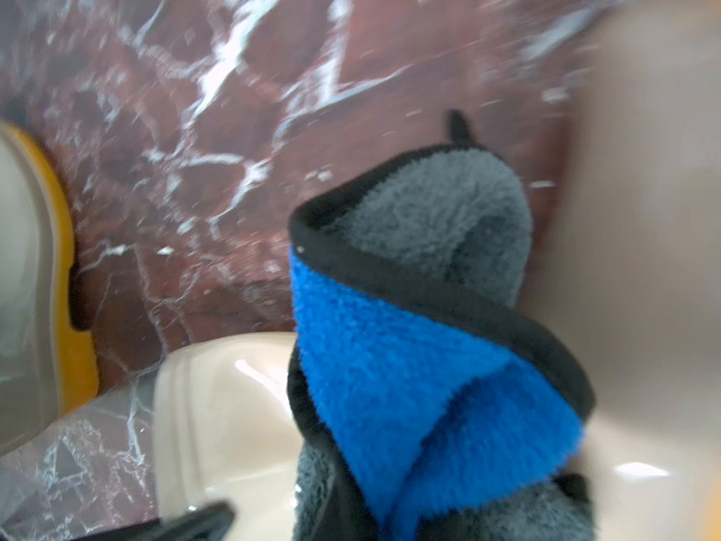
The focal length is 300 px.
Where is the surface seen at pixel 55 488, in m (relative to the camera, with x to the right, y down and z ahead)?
(-0.326, 0.219, 0.352)

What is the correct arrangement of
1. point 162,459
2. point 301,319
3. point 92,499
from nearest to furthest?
point 301,319 → point 162,459 → point 92,499

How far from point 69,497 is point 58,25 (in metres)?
0.421

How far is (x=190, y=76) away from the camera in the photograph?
0.714ft

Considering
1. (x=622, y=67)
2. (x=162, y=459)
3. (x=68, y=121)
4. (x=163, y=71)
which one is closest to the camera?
(x=622, y=67)

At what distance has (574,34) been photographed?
0.137 metres

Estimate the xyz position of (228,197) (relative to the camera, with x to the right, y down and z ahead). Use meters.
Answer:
(-0.092, -0.048, 0.220)

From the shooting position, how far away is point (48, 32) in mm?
261

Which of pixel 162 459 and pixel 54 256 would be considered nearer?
pixel 162 459

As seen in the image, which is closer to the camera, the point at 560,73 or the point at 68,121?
the point at 560,73

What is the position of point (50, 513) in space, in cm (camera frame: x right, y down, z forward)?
(-34.1, 25.0, 36.2)

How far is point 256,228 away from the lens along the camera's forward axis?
21.6 centimetres

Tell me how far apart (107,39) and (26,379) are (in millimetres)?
253

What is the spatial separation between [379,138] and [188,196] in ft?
0.493

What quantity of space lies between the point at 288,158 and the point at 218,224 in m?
0.072

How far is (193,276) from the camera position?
0.242 meters

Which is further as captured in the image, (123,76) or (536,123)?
(123,76)

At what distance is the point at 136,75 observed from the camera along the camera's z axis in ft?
0.770

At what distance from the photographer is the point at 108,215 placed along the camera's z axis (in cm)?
26.5

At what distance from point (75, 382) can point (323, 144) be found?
0.946 feet

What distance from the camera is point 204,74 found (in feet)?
0.700

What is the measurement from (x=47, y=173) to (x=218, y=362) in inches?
9.51

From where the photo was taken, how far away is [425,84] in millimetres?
164
